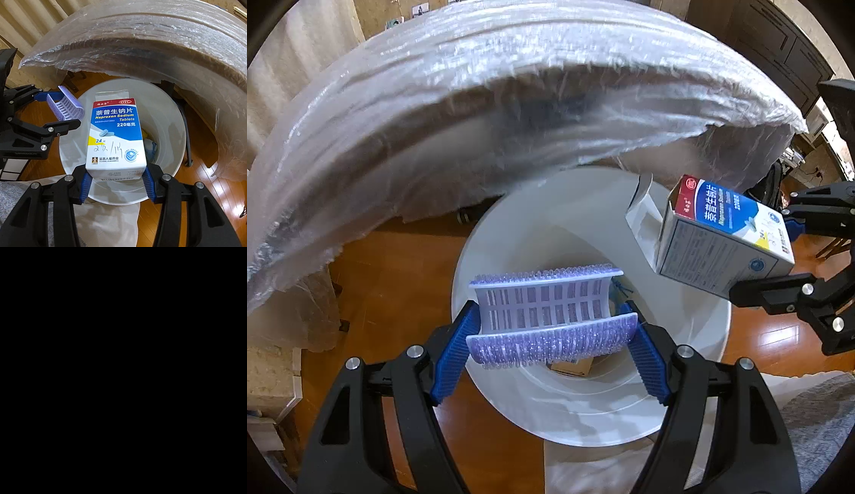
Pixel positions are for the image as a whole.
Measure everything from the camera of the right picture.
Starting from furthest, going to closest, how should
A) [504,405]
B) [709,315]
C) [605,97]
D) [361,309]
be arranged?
[361,309]
[709,315]
[504,405]
[605,97]

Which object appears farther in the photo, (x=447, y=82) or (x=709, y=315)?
(x=709, y=315)

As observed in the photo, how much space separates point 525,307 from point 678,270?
11.3cm

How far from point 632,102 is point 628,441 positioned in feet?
0.811

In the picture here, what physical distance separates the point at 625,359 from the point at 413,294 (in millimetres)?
1085

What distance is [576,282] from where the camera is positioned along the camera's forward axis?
10.4 cm

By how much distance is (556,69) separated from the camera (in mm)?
71

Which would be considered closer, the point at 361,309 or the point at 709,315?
the point at 709,315

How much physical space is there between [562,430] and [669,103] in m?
0.257

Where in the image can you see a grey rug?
[817,437]

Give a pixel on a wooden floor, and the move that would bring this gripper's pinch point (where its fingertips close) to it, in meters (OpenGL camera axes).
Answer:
(399,274), offset (-0.806, -0.106, -0.945)

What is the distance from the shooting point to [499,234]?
0.784 feet

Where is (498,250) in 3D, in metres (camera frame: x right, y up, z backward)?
(-0.053, -0.003, -0.246)

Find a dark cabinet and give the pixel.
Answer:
(779, 46)

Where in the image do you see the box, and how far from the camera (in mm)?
(719, 243), 117 mm

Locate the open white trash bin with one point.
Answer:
(513, 235)

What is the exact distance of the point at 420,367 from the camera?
2.43 inches

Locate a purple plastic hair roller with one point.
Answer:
(547,312)

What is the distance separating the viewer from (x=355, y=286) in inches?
40.84

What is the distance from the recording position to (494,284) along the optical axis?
0.330ft

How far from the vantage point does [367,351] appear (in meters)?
0.900

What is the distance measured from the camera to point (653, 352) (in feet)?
0.231

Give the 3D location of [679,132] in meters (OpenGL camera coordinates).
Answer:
(0.076, 0.067, -0.107)
